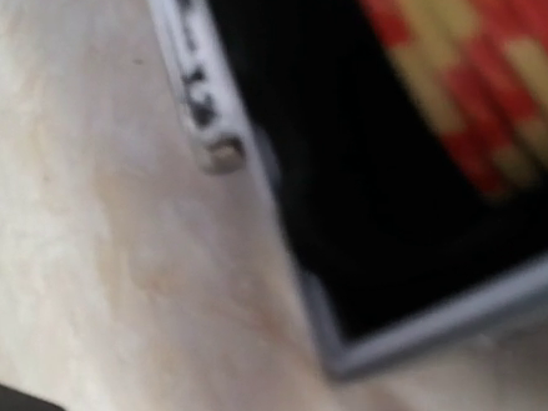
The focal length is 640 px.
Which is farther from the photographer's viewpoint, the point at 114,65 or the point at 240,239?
the point at 114,65

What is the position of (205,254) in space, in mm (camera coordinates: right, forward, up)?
(-17, 158, -12)

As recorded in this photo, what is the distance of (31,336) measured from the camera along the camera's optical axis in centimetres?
23.5

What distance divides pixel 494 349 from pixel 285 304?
0.049 m

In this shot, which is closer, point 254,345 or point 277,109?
point 277,109

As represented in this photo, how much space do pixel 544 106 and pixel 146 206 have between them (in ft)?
0.438

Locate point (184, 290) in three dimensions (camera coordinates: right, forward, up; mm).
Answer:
(-23, 164, -22)

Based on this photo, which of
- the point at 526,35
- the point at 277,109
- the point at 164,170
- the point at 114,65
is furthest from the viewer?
the point at 114,65

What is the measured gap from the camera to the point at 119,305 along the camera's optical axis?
0.615ft

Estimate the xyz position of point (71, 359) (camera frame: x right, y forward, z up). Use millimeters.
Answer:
(-70, 210, -53)

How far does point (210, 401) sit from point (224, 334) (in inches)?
0.74

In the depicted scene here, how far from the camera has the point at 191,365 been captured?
0.161m

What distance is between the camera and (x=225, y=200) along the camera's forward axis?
153 millimetres

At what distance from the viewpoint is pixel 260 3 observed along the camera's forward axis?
0.100 m

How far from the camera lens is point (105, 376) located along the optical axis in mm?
192

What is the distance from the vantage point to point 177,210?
0.547ft

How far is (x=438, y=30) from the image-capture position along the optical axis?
0.062 meters

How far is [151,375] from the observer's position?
17.4 centimetres

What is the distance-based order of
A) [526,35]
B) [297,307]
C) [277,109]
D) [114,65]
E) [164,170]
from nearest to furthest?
[526,35] → [277,109] → [297,307] → [164,170] → [114,65]

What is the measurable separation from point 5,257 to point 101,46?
0.109 meters

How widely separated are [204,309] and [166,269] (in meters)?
0.019

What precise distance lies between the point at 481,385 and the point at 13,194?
8.26 inches

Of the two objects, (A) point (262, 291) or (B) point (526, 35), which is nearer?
(B) point (526, 35)
